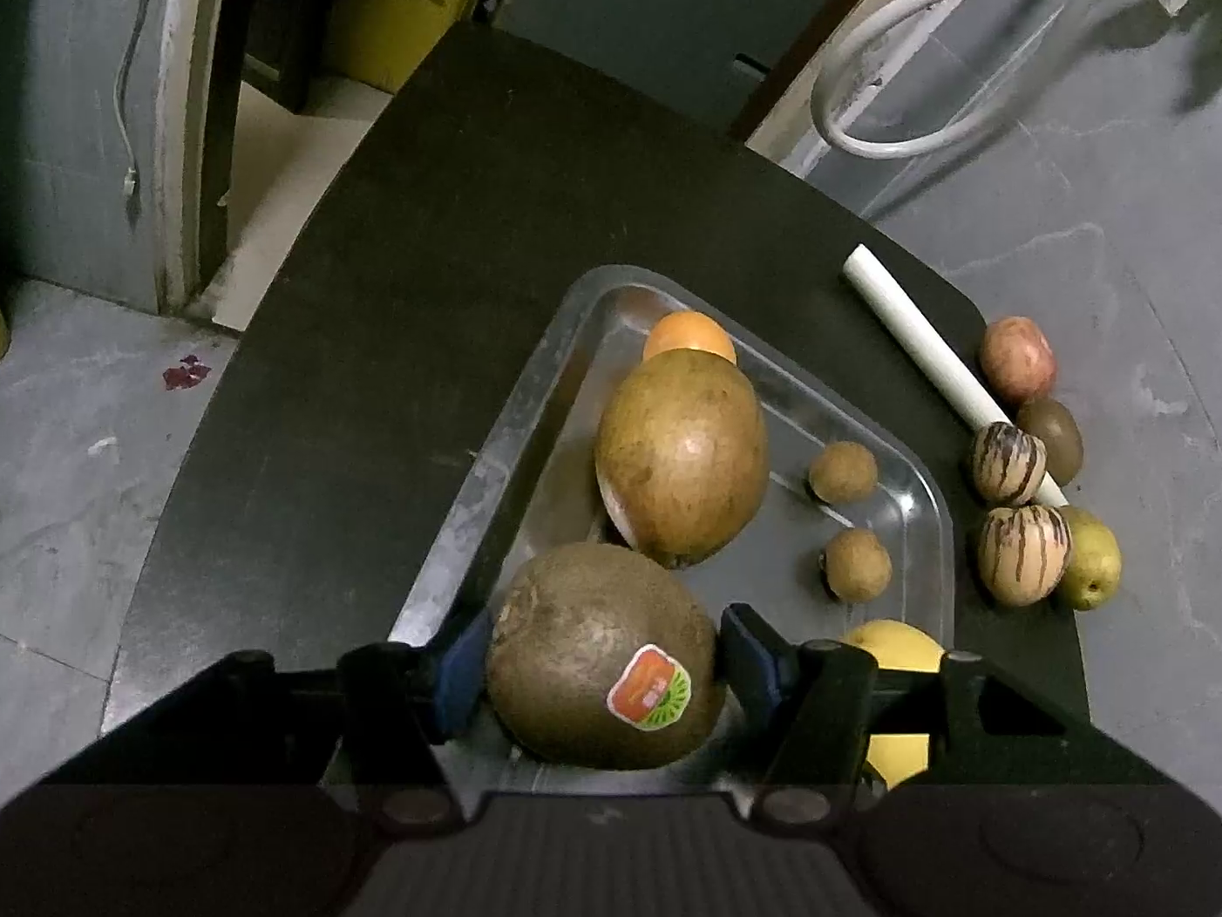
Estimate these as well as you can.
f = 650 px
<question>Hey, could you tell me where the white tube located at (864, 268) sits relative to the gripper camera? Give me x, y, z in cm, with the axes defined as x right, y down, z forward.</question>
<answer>(15.1, -11.6, 35.5)</answer>
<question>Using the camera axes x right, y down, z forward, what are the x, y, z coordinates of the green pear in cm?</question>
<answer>(28.6, 6.0, 30.0)</answer>
